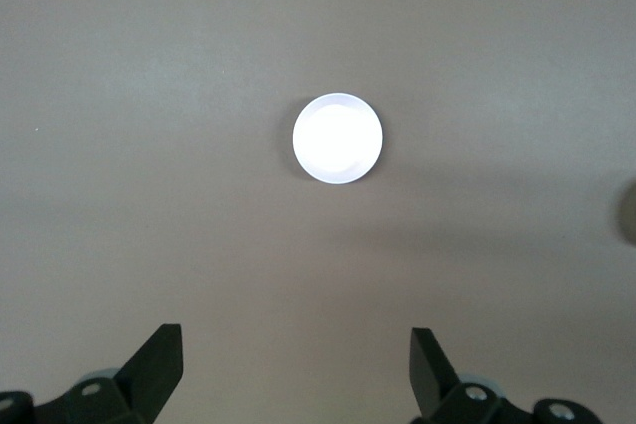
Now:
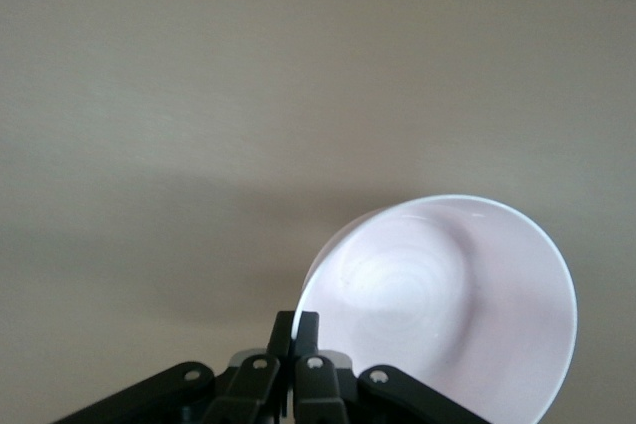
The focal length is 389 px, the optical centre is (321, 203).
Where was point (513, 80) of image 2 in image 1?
[448, 2]
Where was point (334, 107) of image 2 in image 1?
[334, 31]
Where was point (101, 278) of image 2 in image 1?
[209, 144]
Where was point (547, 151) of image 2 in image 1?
[474, 47]
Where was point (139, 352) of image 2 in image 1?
[233, 186]
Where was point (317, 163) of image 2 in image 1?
[326, 67]
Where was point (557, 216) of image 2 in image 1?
[484, 90]
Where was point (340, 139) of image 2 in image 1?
[339, 51]
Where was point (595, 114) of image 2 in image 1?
[507, 19]
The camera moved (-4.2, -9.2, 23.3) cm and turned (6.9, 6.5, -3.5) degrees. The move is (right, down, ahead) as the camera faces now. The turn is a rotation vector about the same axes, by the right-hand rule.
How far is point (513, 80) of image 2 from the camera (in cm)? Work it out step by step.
In image 1: (448, 2)
Lens distortion: small
With the camera's turn undone = (448, 2) rotated by (-6.9, -6.5, 3.5) degrees = (405, 69)
Parallax in x = 405 - 513 = -108 px
Pixels from centre = 405 - 321 = 84 px
Depth = (focal length · move right - pixels from centre · move ahead) / parallax = (389 · (-4.2) - 84 · 23.3) / (-108) = (-1633.8 - 1957.2) / (-108) = -3591 / (-108) = 33.2 cm
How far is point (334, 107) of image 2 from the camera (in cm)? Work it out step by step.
In image 1: (334, 31)
Lens distortion: small
With the camera's turn undone = (334, 31) rotated by (-6.9, -6.5, 3.5) degrees = (299, 84)
Parallax in x = 299 - 334 = -35 px
Pixels from centre = 299 - 321 = -22 px
Depth = (focal length · move right - pixels from centre · move ahead) / parallax = (389 · (-4.2) - (-22) · 23.3) / (-35) = (-1633.8 - (-512.6)) / (-35) = -1121.2 / (-35) = 32.0 cm
